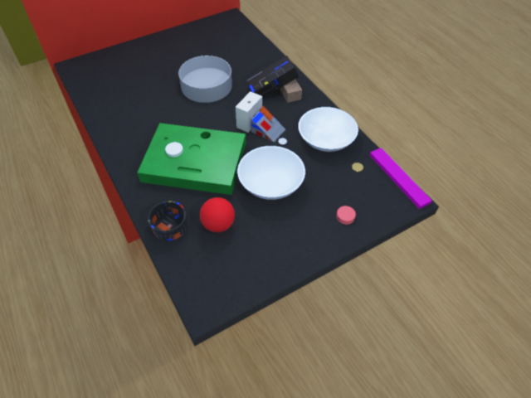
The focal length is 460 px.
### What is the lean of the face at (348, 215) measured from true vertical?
~89 degrees

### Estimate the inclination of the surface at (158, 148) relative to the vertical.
~90 degrees

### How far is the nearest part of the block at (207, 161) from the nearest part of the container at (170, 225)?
~63 mm

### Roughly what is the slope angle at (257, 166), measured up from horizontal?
~45 degrees

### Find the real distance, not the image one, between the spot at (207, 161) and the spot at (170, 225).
~160 mm

